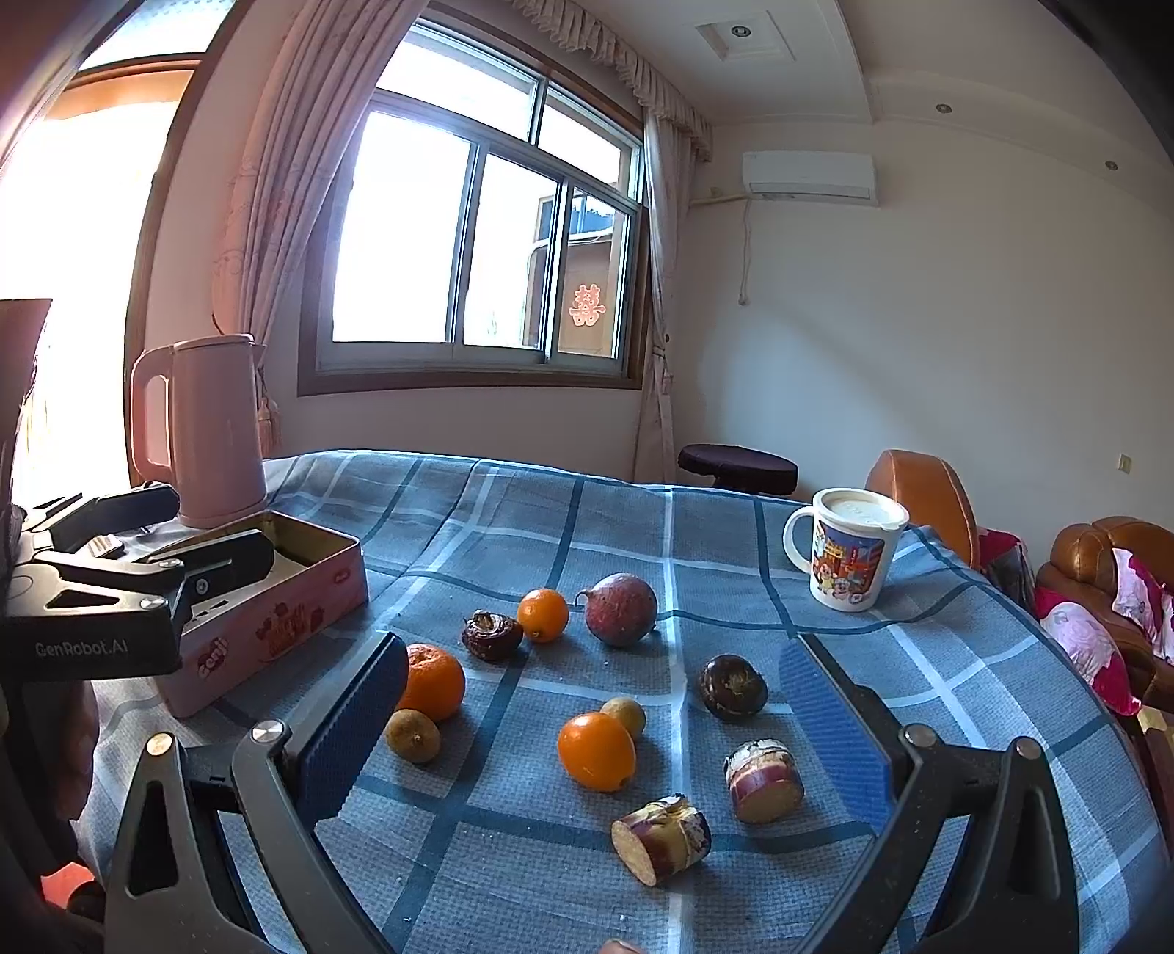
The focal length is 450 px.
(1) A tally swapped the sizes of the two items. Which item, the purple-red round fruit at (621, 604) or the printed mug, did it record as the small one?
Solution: the printed mug
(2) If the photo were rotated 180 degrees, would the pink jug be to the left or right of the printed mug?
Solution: right
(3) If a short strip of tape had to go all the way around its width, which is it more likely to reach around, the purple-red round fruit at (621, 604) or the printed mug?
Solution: the purple-red round fruit
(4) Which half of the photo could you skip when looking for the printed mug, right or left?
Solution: left
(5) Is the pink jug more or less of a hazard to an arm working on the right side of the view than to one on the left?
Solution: less
